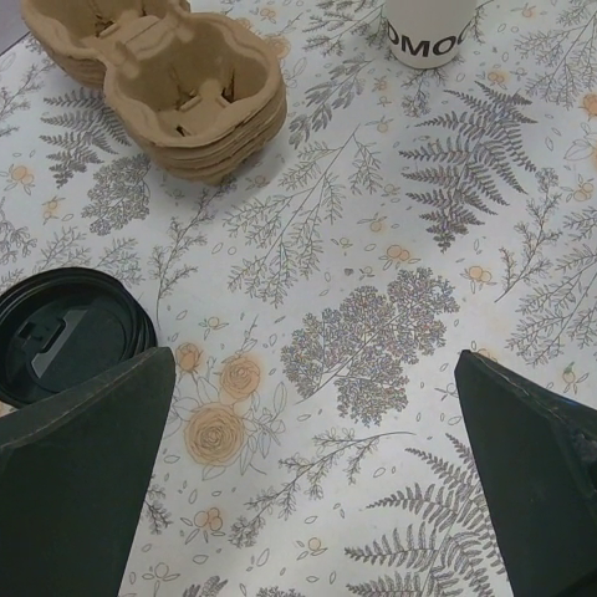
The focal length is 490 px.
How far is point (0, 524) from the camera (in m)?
0.070
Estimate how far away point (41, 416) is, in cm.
9.1
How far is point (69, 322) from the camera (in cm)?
30.3
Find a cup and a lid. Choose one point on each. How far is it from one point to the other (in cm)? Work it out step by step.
Cup: at (424, 27), depth: about 35.9 cm
Lid: at (62, 326), depth: about 30.1 cm
Difference in the image plane: about 32.3 cm
Depth difference = 35.9 - 30.1 = 5.8 cm
Straight-line distance = sqrt(difference in the image plane^2 + depth difference^2) = sqrt(32.3^2 + 5.8^2) = 32.8 cm
